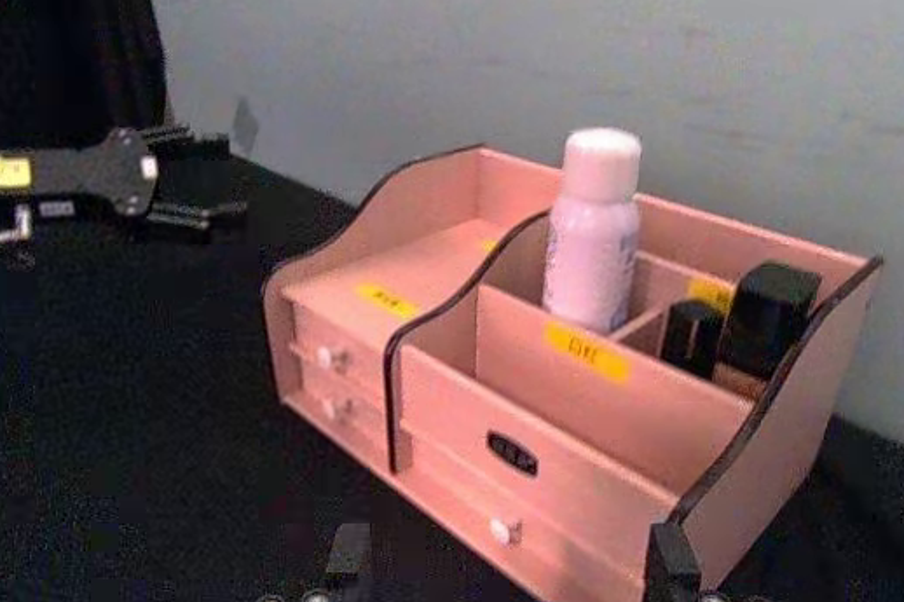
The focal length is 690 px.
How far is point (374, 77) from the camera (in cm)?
70.0
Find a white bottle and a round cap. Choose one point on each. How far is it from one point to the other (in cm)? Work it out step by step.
White bottle: at (595, 218), depth ≈ 32.3 cm
Round cap: at (604, 154), depth ≈ 31.0 cm
Gap across the image ≈ 2.7 cm
Depth gap = 32.3 − 31.0 = 1.3 cm
Straight-line distance = √(gap across the image² + depth gap²) = √(2.7² + 1.3²) = 3.0 cm
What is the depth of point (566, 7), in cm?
51.5
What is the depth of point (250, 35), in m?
0.834
